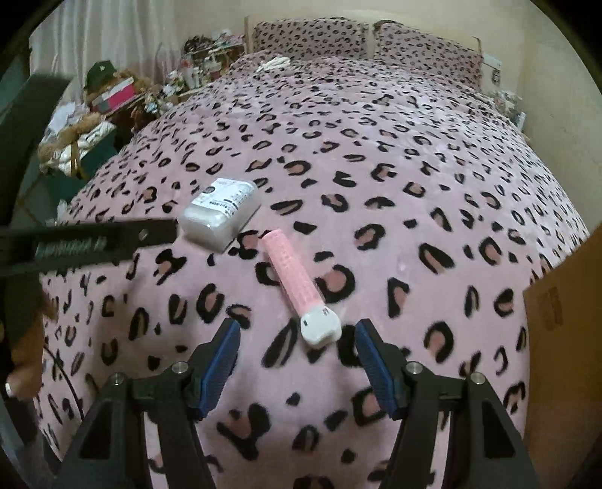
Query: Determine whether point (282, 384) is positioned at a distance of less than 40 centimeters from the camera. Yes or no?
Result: yes
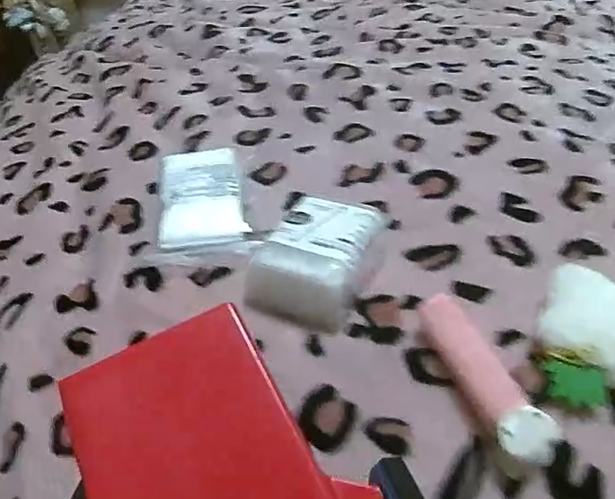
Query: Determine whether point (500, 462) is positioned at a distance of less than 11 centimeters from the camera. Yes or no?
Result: no
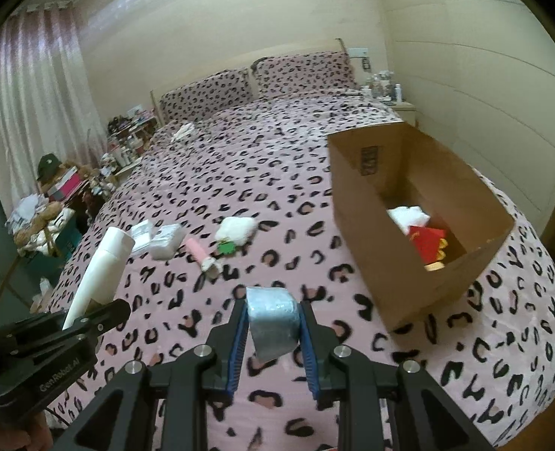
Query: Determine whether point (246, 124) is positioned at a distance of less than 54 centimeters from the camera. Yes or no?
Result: no
